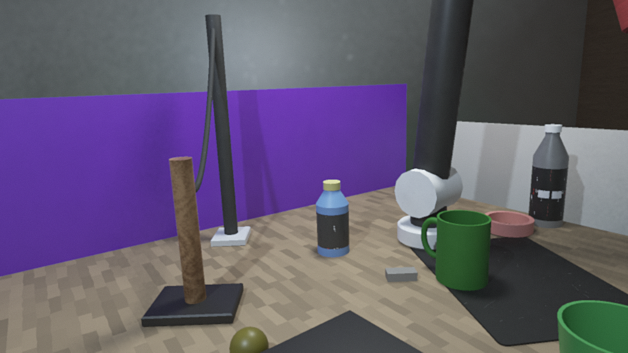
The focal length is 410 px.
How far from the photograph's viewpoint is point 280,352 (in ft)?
1.389

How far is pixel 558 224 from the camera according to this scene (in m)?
0.832

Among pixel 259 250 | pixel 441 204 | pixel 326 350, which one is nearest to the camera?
pixel 326 350

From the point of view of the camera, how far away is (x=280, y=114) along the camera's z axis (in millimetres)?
966

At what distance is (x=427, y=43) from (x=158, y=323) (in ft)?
1.941

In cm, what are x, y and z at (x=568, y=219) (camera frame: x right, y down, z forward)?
(62.0, 10.5, 100.0)

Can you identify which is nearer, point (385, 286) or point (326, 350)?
point (326, 350)

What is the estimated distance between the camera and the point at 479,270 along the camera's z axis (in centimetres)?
58.8

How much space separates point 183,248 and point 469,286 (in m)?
0.405

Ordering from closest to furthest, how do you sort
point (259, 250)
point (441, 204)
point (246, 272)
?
point (246, 272), point (441, 204), point (259, 250)

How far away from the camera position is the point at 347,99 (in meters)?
1.073

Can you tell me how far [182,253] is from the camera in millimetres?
546

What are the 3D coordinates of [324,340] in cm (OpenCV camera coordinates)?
(1.1, 17.6, 44.0)

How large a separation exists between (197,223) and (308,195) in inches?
20.56

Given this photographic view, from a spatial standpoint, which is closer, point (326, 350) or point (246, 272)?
point (326, 350)

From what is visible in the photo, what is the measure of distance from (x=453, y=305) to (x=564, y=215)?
622mm

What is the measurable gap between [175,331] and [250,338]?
14.2cm

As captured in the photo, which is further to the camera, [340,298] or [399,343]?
[340,298]

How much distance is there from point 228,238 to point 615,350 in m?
0.619

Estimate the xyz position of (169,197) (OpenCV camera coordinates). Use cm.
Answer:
(-29.9, 4.3, 84.8)

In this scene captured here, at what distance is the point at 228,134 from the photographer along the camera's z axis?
784 mm

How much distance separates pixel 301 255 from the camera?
0.743 metres

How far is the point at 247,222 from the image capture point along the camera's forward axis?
0.942 m
